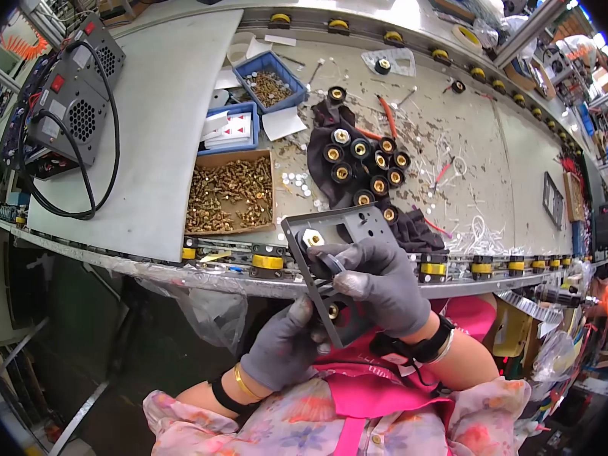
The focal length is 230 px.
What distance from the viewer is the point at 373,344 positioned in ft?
0.889

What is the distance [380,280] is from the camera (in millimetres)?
205

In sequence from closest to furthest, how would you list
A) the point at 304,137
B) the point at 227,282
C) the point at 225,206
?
the point at 227,282 → the point at 225,206 → the point at 304,137

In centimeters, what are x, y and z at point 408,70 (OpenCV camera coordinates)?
(26.3, -38.8, 43.9)

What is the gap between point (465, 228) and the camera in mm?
427

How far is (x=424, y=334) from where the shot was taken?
21.0 centimetres

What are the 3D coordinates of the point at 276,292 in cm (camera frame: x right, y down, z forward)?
(-3.8, 8.9, 31.3)

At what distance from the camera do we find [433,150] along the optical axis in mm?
441

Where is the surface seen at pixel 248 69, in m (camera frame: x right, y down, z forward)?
(-0.116, -0.333, 0.400)

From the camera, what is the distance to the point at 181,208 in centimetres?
32.0

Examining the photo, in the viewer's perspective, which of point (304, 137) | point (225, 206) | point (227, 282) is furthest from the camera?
point (304, 137)

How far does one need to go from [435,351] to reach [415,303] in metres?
0.076

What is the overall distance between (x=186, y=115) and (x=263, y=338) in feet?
1.195

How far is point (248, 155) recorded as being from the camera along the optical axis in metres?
0.386

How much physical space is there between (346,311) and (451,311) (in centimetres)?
28.3

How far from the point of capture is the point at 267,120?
0.402 m

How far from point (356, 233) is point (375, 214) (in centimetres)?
6.0

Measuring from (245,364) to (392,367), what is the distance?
0.292 metres

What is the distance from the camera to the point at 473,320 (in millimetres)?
339

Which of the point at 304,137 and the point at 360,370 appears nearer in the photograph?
the point at 360,370

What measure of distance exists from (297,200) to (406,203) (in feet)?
0.698

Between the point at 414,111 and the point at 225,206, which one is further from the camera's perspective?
the point at 414,111
